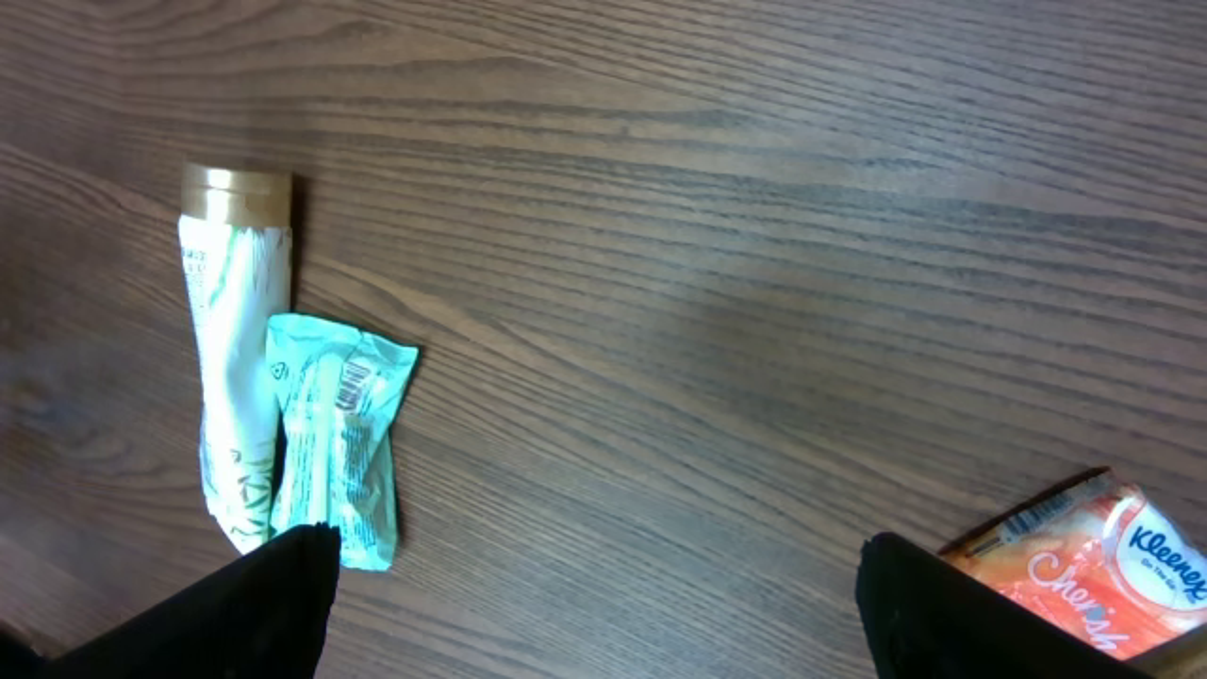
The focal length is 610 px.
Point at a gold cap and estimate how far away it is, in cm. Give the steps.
Pixel: (229, 197)
Edge pixels: (233, 223), (239, 170)
Span in pixels = sqrt((239 - 233)**2 + (223 - 170)**2) = 53 px
Physical span ~ 2.5 cm
Depth = focal length * physical span / span in pixels = 610 * 2.5 / 53 = 28.8 cm
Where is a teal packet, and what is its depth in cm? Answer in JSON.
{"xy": [342, 368], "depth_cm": 30.1}
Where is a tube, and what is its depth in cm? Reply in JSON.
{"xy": [236, 238], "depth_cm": 28.6}
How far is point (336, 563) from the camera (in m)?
0.098
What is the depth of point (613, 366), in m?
0.286
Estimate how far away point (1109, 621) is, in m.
0.215
